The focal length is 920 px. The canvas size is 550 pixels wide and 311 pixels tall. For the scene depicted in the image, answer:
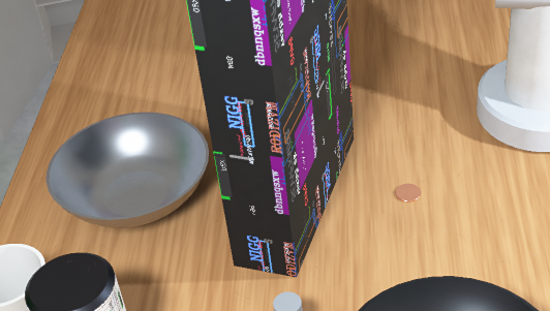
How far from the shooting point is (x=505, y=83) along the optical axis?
3.161 ft

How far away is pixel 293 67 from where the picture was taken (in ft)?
2.397

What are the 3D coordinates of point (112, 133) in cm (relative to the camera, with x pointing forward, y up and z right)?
(96.6, 2.3, -16.8)

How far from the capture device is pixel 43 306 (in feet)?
2.217

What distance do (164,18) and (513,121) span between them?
1.603ft

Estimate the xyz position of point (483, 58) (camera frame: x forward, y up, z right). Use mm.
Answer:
(1060, 113, 243)

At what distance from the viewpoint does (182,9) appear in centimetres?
119.9

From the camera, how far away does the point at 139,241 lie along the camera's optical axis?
2.915 ft

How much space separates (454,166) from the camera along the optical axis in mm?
924

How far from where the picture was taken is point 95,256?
0.708m

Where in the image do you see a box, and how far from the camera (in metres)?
(276, 68), 0.692 metres

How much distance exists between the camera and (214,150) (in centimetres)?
75.9
